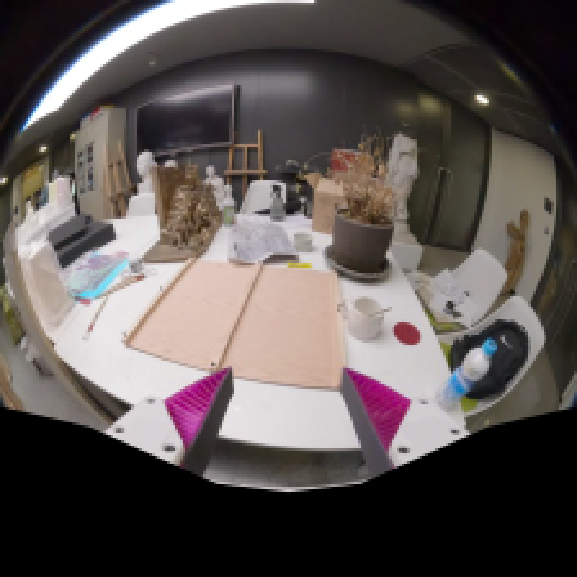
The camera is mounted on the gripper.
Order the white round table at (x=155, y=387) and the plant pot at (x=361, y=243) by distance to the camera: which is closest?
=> the white round table
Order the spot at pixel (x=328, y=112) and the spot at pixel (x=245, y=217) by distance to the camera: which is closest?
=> the spot at pixel (x=245, y=217)
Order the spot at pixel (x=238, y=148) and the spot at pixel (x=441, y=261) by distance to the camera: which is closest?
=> the spot at pixel (x=238, y=148)
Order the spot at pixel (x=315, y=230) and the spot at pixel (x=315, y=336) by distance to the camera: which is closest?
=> the spot at pixel (x=315, y=336)
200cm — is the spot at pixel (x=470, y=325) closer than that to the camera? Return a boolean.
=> true
